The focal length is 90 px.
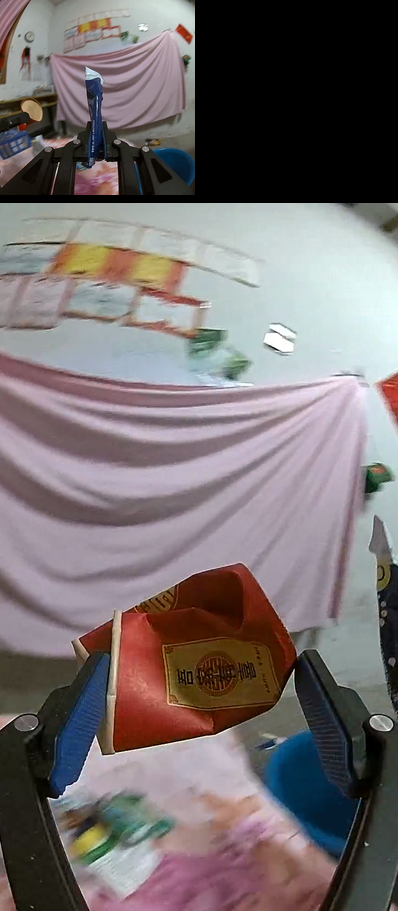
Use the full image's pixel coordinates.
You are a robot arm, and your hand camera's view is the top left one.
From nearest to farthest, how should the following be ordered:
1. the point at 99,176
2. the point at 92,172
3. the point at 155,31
the point at 99,176 → the point at 92,172 → the point at 155,31

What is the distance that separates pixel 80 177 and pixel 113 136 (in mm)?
203

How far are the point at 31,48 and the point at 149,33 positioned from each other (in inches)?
70.09

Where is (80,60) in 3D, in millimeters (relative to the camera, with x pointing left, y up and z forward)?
(222, 499, 1159)

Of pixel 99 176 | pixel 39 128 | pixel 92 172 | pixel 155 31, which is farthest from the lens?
pixel 39 128

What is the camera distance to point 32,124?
1.110 meters

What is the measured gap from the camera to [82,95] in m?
1.175

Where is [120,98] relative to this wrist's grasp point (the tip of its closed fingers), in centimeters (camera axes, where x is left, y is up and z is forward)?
(-27.3, 2.6, 93.5)

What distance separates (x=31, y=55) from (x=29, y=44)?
0.634 feet

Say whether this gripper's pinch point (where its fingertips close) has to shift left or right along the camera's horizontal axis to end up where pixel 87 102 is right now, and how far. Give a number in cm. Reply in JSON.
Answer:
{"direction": "left", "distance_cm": 12.7}

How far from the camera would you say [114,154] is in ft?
0.209

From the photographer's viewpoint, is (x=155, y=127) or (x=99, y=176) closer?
(x=99, y=176)

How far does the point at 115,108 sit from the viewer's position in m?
1.081

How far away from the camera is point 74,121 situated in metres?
1.210

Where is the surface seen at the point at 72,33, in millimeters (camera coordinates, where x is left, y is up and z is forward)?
(406, 1070, 1226)

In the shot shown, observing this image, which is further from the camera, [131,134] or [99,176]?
[131,134]

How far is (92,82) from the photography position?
0.119m

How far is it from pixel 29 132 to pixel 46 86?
76.2cm

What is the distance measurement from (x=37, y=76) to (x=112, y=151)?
5.235 feet

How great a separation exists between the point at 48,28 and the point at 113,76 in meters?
1.702

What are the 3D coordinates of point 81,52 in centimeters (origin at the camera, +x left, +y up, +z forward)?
(23.2, 65.8, 121.2)

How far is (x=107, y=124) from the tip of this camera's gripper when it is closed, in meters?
1.007

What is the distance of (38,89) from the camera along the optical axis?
1.104 meters

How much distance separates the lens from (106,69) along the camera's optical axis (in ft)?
3.534

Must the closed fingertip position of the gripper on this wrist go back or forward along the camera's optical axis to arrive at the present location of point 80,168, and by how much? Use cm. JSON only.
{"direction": "forward", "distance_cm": 8.4}

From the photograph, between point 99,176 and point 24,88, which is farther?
point 24,88

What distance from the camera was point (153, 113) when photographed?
3.041ft
